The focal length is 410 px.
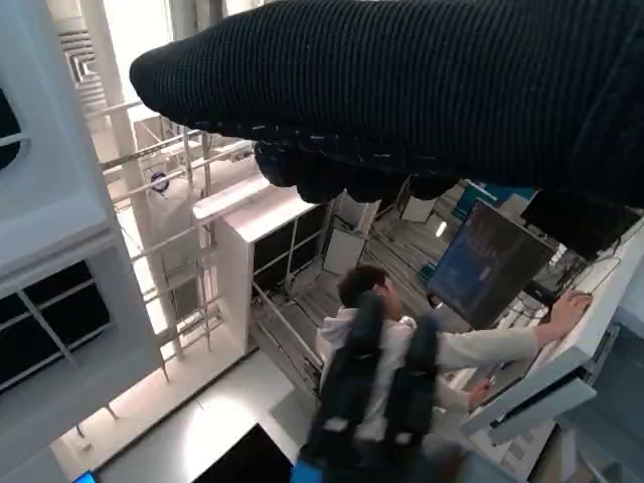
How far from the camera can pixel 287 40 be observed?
6.9cm

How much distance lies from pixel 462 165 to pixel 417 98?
13mm

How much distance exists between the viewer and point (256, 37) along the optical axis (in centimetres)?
7.2

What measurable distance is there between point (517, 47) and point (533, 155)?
0.048 feet

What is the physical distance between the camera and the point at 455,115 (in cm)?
6.1

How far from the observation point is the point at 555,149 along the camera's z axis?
5.6 centimetres

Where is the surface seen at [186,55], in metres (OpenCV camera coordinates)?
(-0.026, -0.036, 0.080)

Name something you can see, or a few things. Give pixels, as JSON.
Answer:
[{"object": "person", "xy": [387, 372]}]

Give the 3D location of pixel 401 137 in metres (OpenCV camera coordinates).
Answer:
(0.013, -0.017, 0.066)

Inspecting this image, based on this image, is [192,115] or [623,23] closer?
[623,23]

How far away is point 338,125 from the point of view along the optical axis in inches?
2.76

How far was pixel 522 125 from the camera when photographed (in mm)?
57

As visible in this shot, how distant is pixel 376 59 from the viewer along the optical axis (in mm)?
63

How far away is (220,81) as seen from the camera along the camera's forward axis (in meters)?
0.076

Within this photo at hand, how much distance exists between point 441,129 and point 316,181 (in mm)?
56

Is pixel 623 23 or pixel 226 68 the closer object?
pixel 623 23
